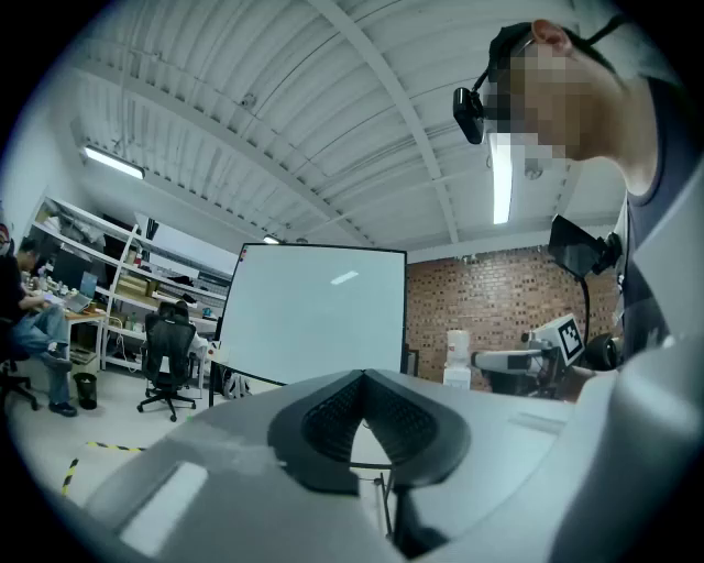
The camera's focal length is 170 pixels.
> I'm wondering how far the spot at (263, 290) is from the whiteboard at (312, 312). Answer in a sentence.
I get 36 cm.
> closer one? the whiteboard at (312, 312) / the spot at (465, 152)
Tell me briefly.
Should be the whiteboard at (312, 312).
> Is the spot at (382, 139) nearer than 50 cm to the camera or not? (yes/no)
no
> If I drew a straight line from the spot at (265, 197) to the spot at (465, 152), how long would it be? Tell me briefly.
Looks like 249 cm.
> How big is the depth gap between the spot at (250, 223) and the spot at (265, 197)? Answer in a sentence.
I'd say 61 cm.
> Estimate the camera's range to the spot at (333, 239). Answer in a sentence.
It's 293 cm away.
